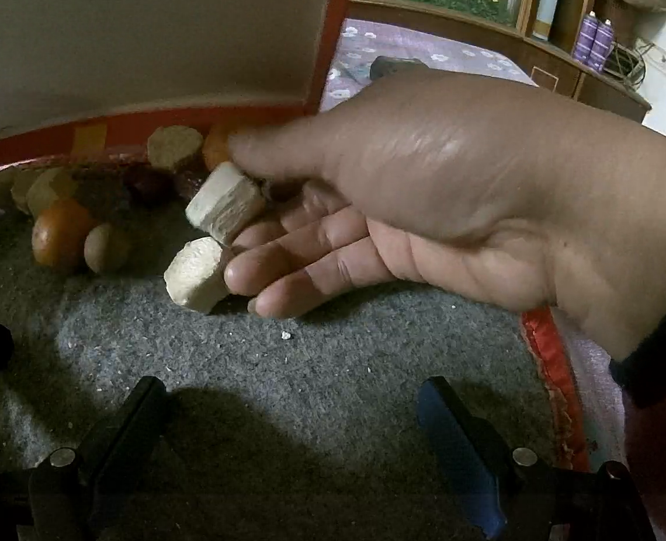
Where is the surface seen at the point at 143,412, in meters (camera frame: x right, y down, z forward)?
(-0.052, 0.040, 0.085)

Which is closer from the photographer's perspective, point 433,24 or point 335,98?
point 335,98

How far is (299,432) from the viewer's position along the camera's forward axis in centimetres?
10.6

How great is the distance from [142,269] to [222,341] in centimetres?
5.3

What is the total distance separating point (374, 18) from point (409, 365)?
123.8 cm

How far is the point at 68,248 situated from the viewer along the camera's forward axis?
0.124 metres

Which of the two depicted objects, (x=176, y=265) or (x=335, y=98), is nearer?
(x=176, y=265)

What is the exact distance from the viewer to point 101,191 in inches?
6.69

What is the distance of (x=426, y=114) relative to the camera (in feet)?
0.260

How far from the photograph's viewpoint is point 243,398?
0.366 feet

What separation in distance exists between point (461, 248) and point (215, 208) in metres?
0.092

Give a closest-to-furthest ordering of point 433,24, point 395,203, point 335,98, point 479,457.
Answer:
1. point 479,457
2. point 395,203
3. point 335,98
4. point 433,24

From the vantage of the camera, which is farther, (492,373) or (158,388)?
(492,373)

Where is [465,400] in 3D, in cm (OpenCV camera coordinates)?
(4.8, 4.5, 11.6)

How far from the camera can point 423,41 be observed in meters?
0.441

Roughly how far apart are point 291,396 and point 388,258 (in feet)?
0.189

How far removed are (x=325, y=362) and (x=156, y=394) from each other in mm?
58

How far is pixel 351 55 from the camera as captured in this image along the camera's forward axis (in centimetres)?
36.3

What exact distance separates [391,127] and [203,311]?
3.65 inches

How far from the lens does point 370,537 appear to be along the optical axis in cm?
8.6

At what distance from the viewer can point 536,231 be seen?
0.251ft

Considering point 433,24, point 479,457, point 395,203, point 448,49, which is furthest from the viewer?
point 433,24

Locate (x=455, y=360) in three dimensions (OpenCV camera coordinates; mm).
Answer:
(46, 33, 126)
